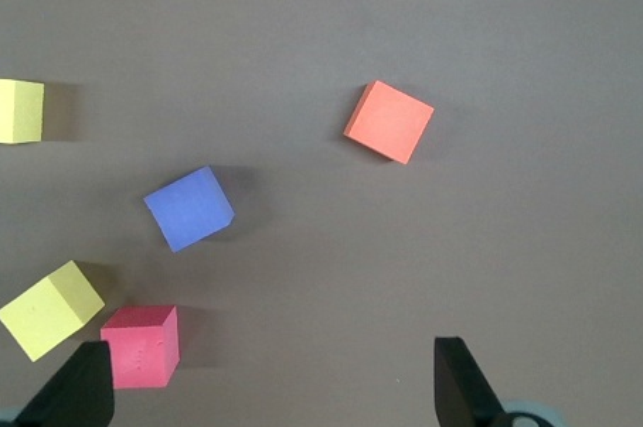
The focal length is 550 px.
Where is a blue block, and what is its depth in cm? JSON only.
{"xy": [190, 209], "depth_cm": 51.9}
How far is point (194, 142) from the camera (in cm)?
57.4
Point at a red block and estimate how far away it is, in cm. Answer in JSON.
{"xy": [140, 334], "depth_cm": 52.7}
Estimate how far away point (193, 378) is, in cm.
58.9
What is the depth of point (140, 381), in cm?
52.8
